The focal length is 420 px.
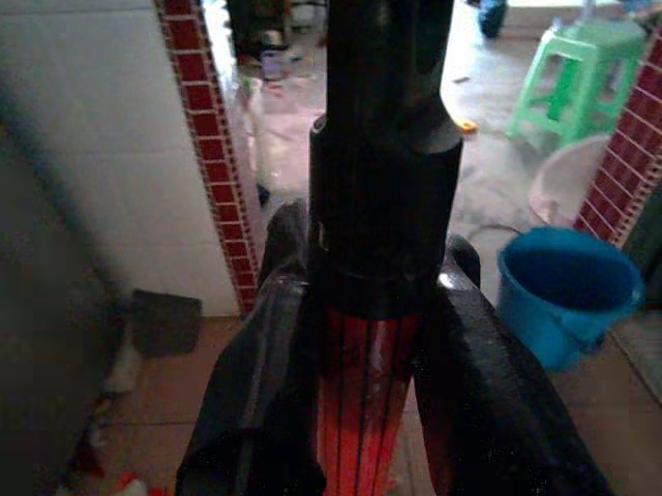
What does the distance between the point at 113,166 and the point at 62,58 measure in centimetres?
20.8

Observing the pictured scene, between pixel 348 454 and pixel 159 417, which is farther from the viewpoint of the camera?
pixel 159 417

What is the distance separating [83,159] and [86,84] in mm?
165

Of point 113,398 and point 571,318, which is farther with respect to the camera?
point 113,398

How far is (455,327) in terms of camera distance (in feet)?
0.243

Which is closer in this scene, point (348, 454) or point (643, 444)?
point (348, 454)

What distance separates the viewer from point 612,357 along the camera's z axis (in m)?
0.993

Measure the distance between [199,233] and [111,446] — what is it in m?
0.489

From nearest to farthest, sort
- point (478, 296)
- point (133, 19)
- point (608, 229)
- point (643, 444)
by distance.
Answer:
point (478, 296), point (133, 19), point (643, 444), point (608, 229)

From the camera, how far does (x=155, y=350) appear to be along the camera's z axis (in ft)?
3.385

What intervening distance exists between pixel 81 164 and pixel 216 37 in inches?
14.79

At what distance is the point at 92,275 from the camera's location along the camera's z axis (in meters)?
0.915

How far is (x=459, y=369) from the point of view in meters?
0.066

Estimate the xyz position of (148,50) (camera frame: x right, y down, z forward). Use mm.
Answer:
(-298, -316, 675)

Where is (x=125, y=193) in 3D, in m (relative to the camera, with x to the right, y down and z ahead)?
(-0.433, -0.111, 0.874)

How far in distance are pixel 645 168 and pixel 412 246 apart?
1100mm

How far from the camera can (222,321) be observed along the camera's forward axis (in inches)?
44.23

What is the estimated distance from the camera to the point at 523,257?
0.993 meters

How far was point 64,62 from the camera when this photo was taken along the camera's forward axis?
2.265 ft

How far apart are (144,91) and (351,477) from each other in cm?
77.2

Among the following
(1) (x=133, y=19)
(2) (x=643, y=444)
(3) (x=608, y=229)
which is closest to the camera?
(1) (x=133, y=19)

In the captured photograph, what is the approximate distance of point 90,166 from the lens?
0.832 meters

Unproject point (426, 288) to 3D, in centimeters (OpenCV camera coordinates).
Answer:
(1.7, 0.8, 7.7)
